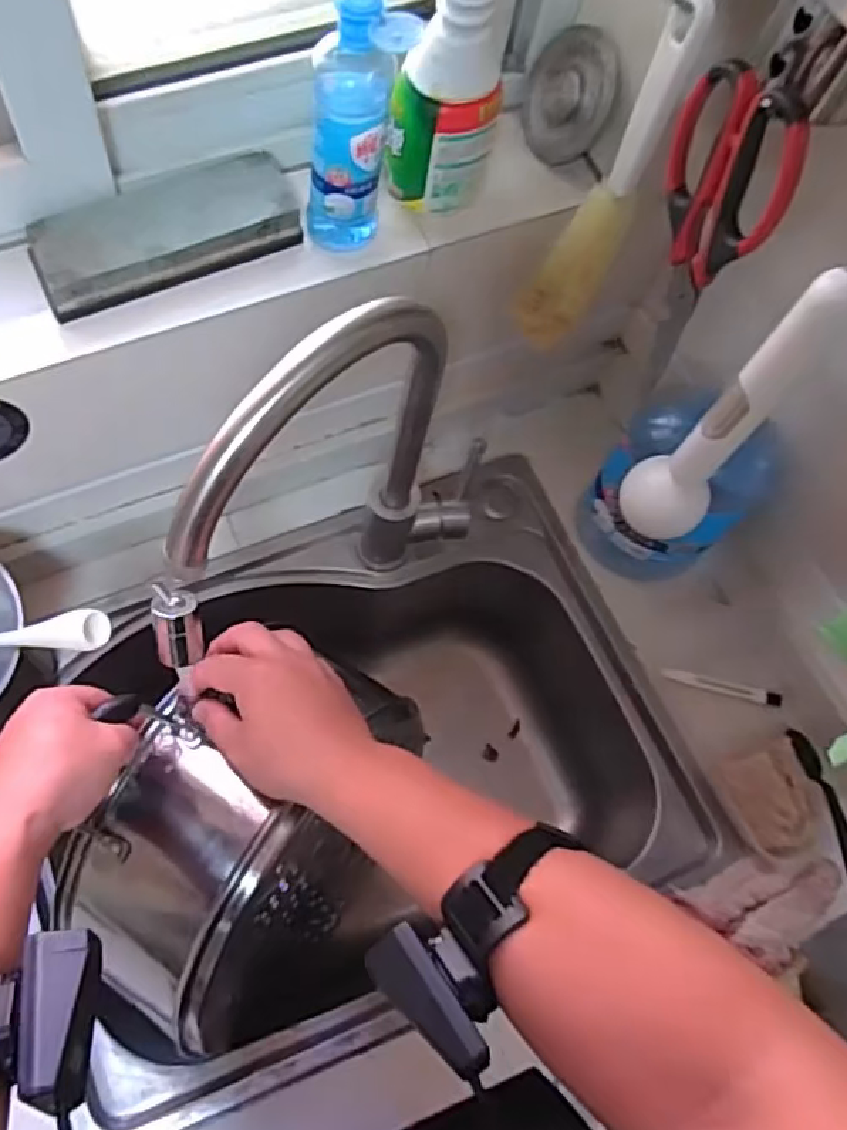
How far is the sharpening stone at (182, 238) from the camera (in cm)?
55.7
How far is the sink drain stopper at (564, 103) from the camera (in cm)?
59.2
